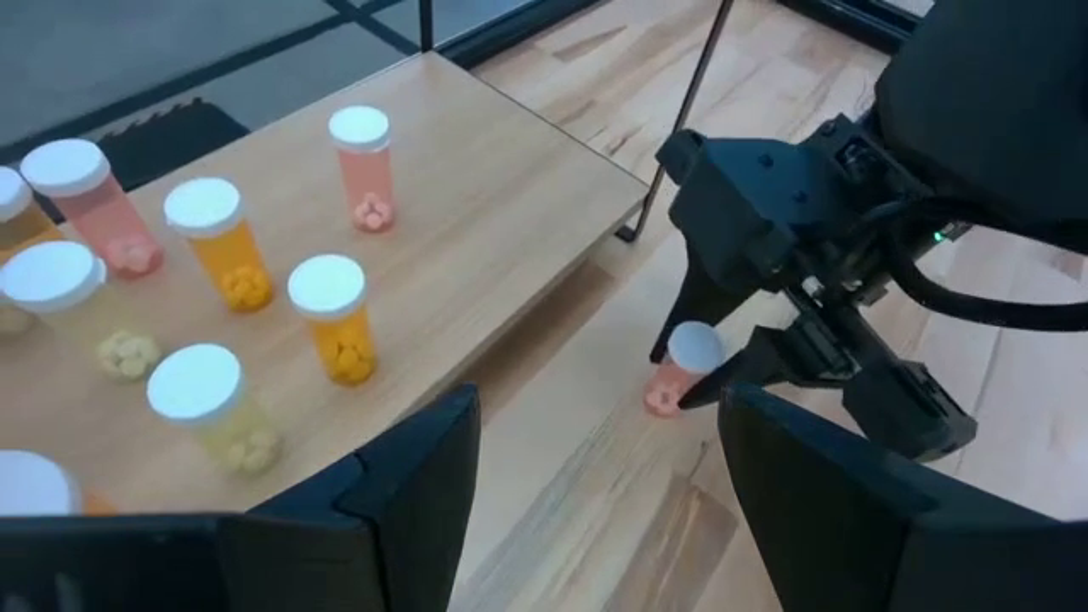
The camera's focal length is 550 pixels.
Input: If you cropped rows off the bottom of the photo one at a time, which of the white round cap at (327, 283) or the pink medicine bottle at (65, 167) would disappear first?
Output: The white round cap.
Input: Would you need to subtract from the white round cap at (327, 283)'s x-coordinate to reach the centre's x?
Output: No.
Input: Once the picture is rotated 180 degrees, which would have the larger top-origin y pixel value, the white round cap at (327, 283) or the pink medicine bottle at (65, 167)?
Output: The pink medicine bottle.
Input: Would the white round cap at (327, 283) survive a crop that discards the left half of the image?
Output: No.
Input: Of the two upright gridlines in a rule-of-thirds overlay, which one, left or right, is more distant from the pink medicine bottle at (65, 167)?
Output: Right.
